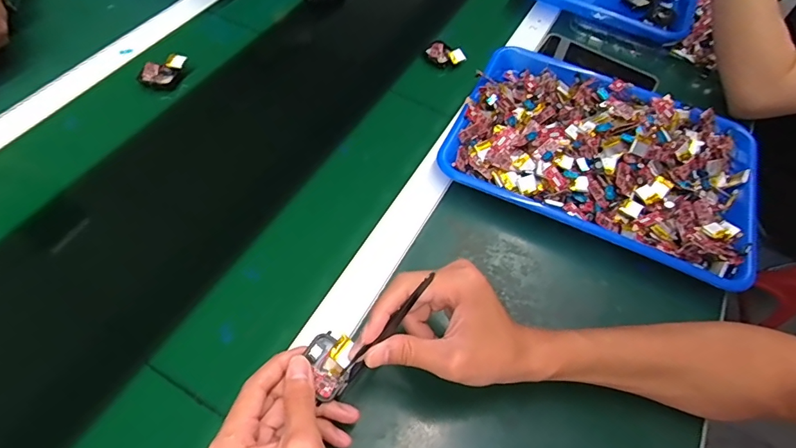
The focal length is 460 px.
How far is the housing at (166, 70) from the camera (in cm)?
57.8
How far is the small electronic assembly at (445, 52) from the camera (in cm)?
63.6
